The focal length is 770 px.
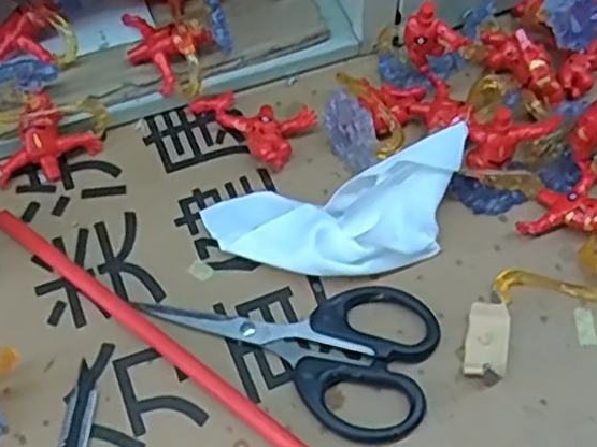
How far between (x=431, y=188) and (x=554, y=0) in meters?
0.130

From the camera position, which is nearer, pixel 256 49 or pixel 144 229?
pixel 144 229

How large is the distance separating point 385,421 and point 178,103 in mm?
187

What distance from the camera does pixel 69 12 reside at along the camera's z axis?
15.76 inches

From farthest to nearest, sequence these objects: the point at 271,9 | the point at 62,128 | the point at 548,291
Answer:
the point at 271,9
the point at 62,128
the point at 548,291

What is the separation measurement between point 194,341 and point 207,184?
0.083 metres

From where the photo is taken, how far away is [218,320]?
33.1 cm

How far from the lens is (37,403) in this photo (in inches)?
12.38

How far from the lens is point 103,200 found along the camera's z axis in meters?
0.369

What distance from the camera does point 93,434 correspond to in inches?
12.04

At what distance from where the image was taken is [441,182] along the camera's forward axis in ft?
1.101

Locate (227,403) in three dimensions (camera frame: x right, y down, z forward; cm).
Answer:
(-2.8, 7.1, 30.7)

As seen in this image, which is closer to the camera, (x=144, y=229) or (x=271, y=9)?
(x=144, y=229)

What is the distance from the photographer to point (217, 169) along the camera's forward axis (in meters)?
0.378

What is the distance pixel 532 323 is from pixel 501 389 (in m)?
0.035

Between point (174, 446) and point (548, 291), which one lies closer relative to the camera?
point (174, 446)

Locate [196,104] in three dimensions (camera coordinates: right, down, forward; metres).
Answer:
(-0.052, -0.060, 0.394)

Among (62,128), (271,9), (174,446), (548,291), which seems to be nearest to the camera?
(174,446)

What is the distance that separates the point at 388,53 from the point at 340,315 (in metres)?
0.158

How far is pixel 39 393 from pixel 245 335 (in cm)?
8.6

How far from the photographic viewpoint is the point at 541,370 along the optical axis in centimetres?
31.6

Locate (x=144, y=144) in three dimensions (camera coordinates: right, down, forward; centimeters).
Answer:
(-7.6, -3.9, 38.7)

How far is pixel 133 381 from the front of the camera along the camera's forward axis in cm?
31.9
